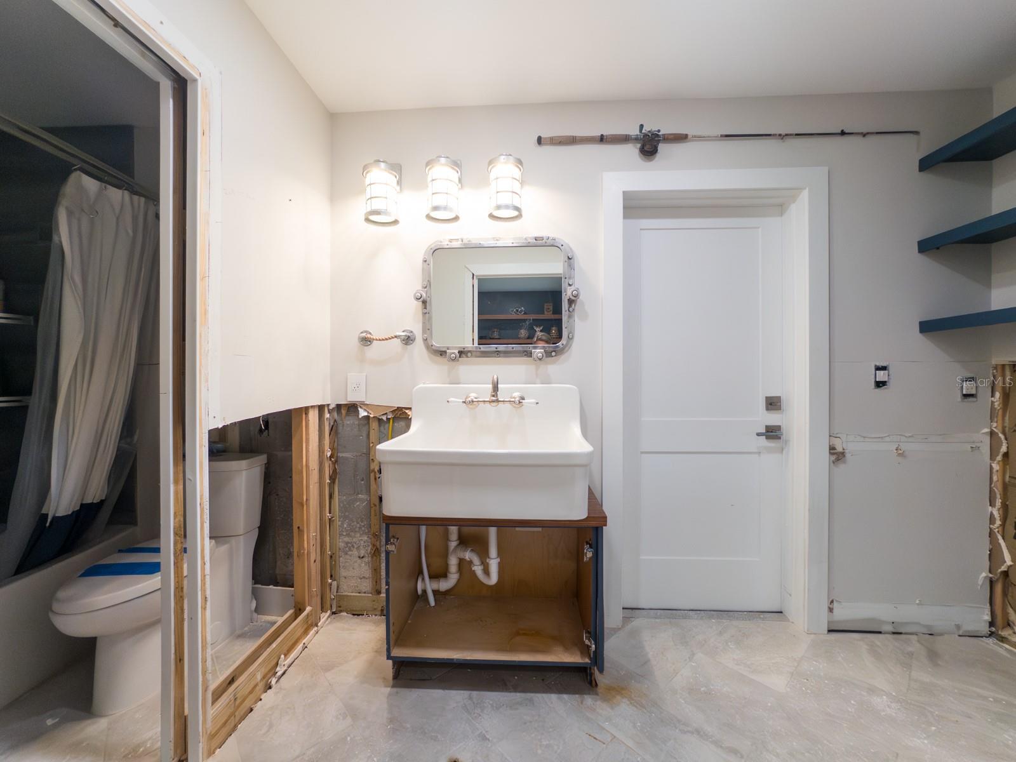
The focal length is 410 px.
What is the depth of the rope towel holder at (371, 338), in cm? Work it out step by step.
Edge pixels: (358, 339), (416, 337)
True size ≈ 23.6 cm
Size in the image = √((416 − 358)² + (339 − 337)²) = 58 px
Depth = focal length × true size / size in the image = 410 × 23.6 / 58 = 166.8 cm
